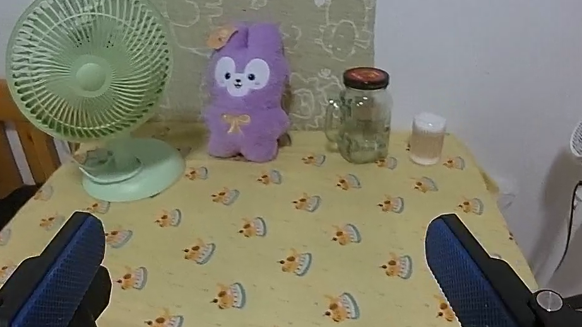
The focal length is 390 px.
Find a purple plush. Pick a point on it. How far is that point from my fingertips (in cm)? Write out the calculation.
Where the fingertips would meet: pixel (267, 213), depth ~ 12.9 cm
Purple plush: pixel (247, 74), depth ~ 60.8 cm
Ahead = object depth - fingertip depth = 60.8 - 12.9 = 47.9 cm
Right of the fingertips ~ -2.7 cm
Down from the fingertips ~ -8.7 cm
Distance = sqrt(ahead**2 + right**2 + down**2) = sqrt(47.9**2 + (-2.7)**2 + (-8.7)**2) = 48.8 cm
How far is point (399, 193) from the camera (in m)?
0.519
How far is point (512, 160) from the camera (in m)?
0.686
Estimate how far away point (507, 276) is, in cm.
7.2
